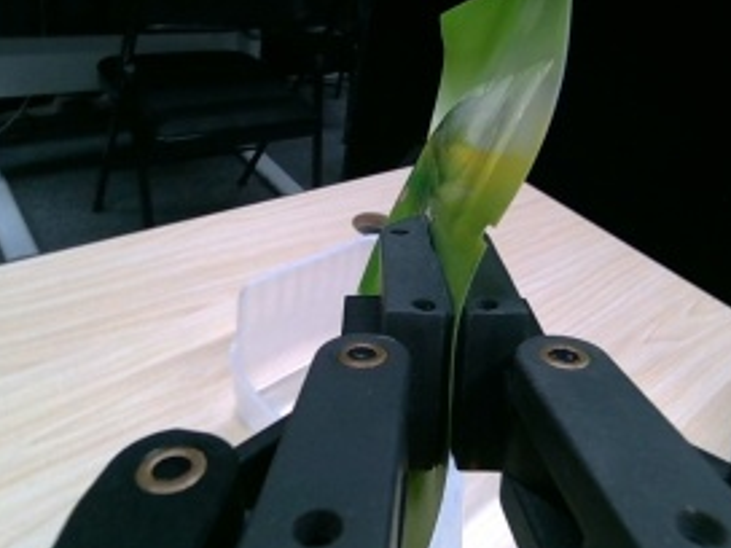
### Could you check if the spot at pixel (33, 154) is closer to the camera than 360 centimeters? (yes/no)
Yes

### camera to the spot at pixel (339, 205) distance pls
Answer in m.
0.63 meters

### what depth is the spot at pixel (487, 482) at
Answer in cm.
38 centimeters

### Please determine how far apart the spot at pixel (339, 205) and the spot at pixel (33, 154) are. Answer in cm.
159 centimeters

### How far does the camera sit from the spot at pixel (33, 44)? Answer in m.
1.52 meters

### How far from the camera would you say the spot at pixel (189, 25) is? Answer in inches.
45 inches

